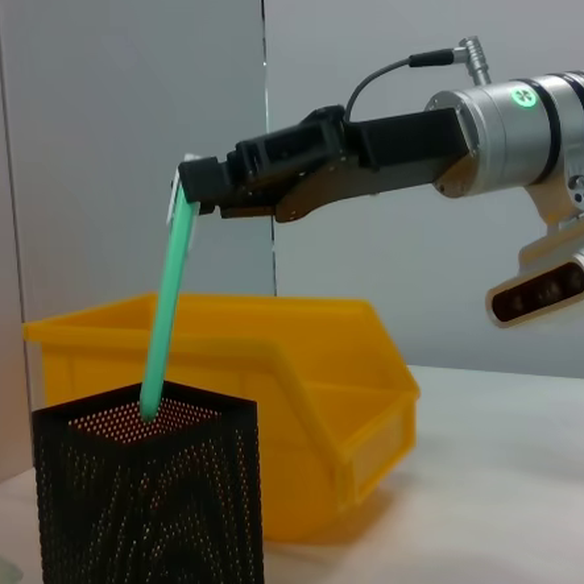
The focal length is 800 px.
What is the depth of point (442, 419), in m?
0.669
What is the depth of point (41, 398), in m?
0.612
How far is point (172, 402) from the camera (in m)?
0.393
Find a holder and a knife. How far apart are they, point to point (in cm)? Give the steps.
Holder: pixel (149, 492), depth ≈ 31.1 cm
Knife: pixel (168, 309), depth ≈ 36.7 cm
Offset across the image ≈ 6.8 cm
Depth offset = 36.7 - 31.1 = 5.6 cm
Straight-line distance = sqrt(offset across the image^2 + depth offset^2) = sqrt(6.8^2 + 5.6^2) = 8.8 cm
